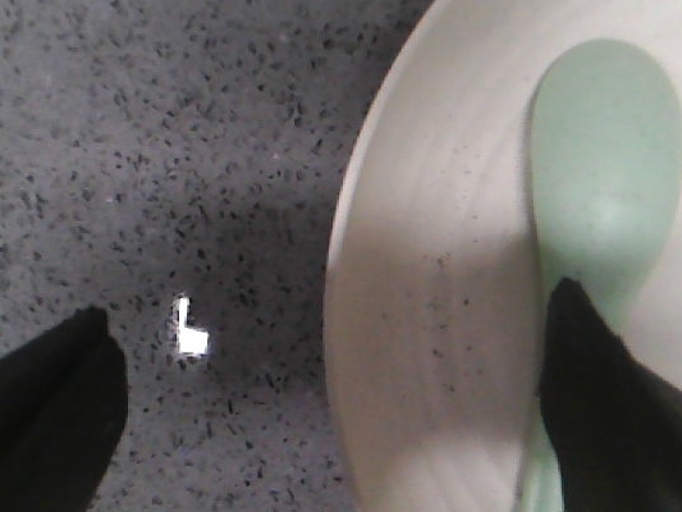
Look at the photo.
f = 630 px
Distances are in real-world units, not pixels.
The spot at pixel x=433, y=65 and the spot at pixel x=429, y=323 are 6 centimetres apart.
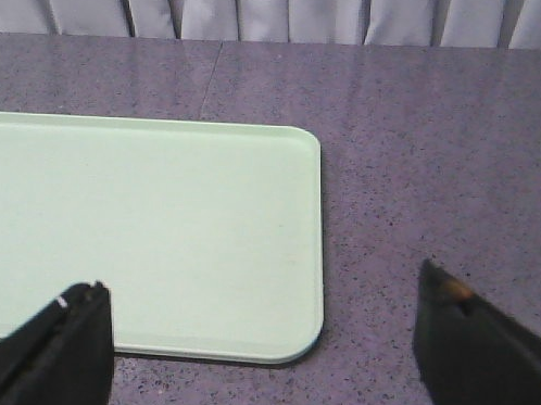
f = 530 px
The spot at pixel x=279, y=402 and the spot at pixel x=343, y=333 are 6 centimetres apart.
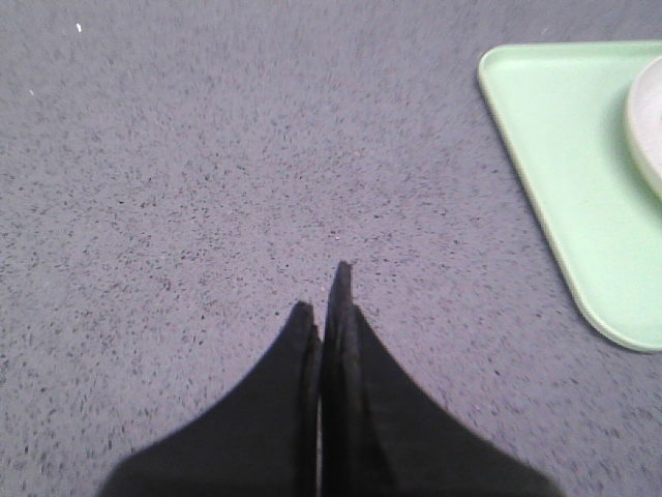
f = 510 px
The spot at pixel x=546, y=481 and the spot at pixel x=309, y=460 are 3 centimetres apart.
